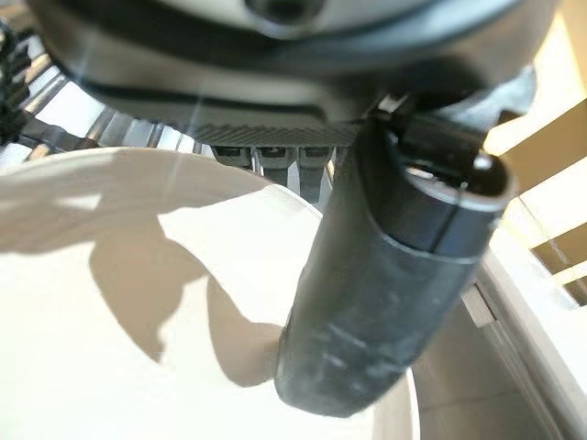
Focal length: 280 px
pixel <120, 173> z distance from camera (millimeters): 116
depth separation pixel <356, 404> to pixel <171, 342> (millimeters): 32
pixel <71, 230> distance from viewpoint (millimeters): 108
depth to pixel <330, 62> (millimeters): 43
